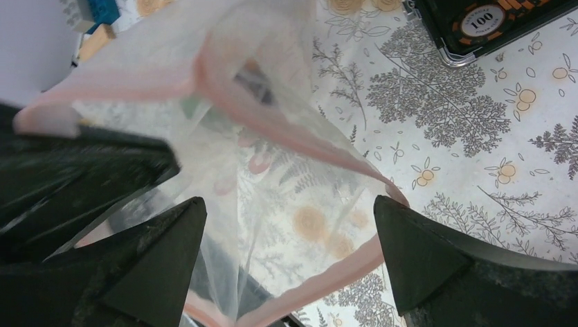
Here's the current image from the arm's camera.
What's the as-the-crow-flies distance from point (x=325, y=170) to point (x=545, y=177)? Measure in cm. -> ~18.5 cm.
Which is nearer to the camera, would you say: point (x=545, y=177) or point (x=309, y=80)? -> Point (x=545, y=177).
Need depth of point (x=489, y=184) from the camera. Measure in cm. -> ~25.1 cm.
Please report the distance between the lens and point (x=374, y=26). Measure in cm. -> ~27.5 cm.
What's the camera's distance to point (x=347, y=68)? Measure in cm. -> ~29.3 cm.
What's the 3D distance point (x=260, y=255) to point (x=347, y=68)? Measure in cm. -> ~24.1 cm.
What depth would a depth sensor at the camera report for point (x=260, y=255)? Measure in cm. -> ~37.3 cm.
